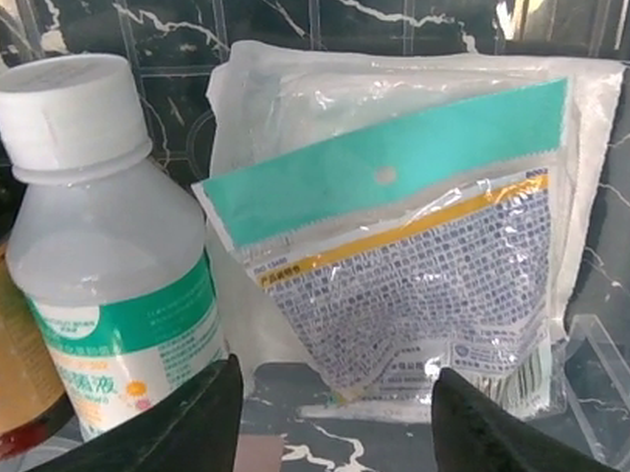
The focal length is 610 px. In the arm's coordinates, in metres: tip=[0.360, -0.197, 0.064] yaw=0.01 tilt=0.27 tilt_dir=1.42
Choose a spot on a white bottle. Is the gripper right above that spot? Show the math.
White bottle: pixel (106, 247)
Going straight down, the gripper lands at: (333, 360)
Offset right in the picture ≈ -0.048 m
Offset up in the picture ≈ 0.035 m
Picture right, in the arm's axes = (cos(yaw), sin(yaw)) = (cos(0.01), sin(0.01)) = (1.000, 0.010)
Picture up, in the arm's axes = (-sin(yaw), cos(yaw)) = (-0.010, 1.000)
Move = offset right × picture right + offset up × picture up = -0.048 × (1.000, 0.010) + 0.035 × (-0.010, 1.000) = (-0.048, 0.035) m
Goal = tip + move = (0.360, -0.197) + (-0.048, 0.035) = (0.312, -0.162) m
Distance to move = √((-0.048)² + 0.035²) = 0.059 m
Lined up (within 0.02 m)? 0.059 ≥ 0.02, so no
